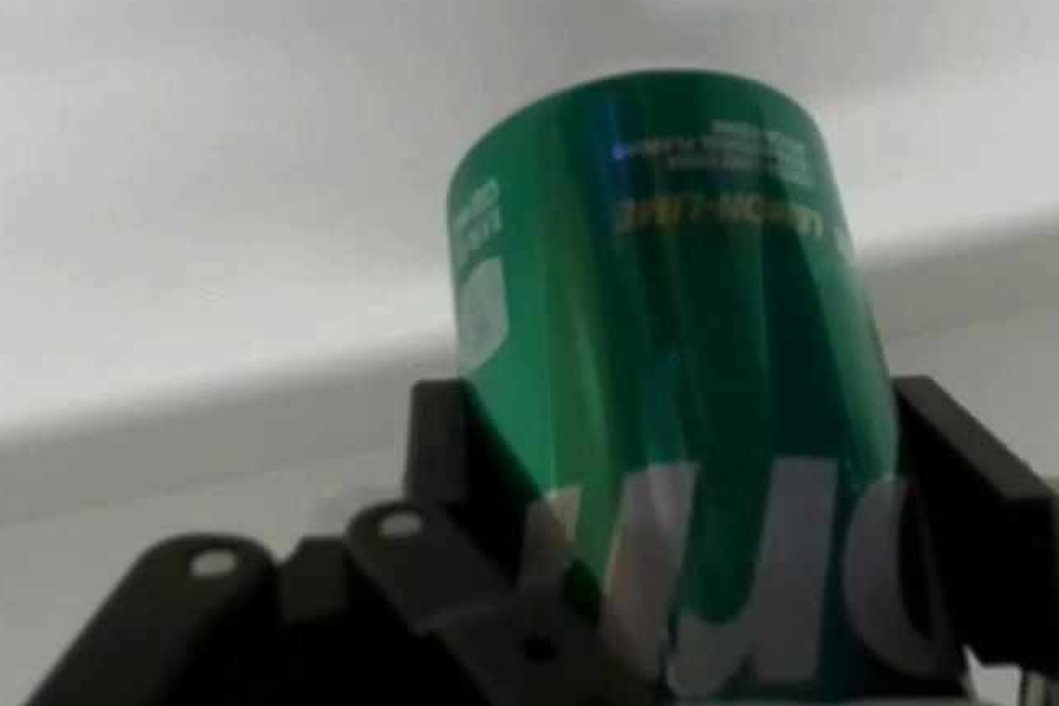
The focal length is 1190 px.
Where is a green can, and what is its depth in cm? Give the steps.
Location: (675, 370)
Edges: (506, 463), (881, 358)
Size in pixels = √((881 − 506)² + (463 − 358)²) = 389 px
True size ≈ 4.8 cm
Depth = focal length × true size / size in pixels = 1190 × 4.8 / 389 = 14.7 cm
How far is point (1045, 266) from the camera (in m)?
0.419
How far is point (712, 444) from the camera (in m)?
0.130
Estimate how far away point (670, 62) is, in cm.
26.6
